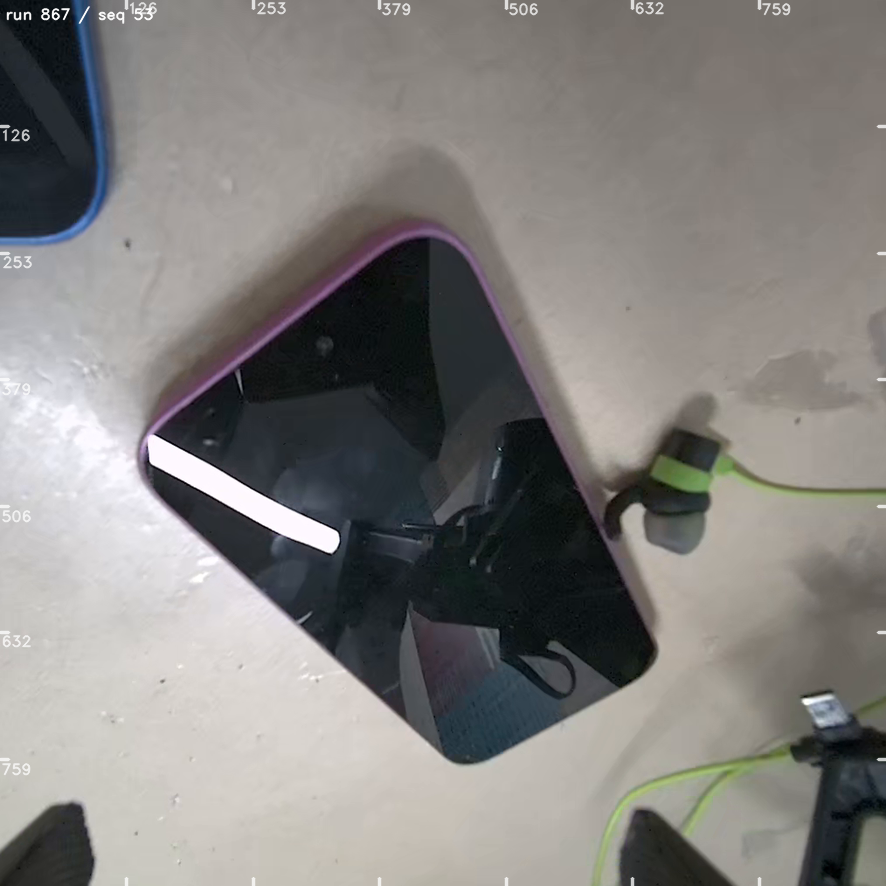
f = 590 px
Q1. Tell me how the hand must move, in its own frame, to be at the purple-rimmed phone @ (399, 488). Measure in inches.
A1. right by 0.3; up by 1.3; forward by 2.1

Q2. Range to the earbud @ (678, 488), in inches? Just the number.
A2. 5.4

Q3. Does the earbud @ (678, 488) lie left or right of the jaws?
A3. right

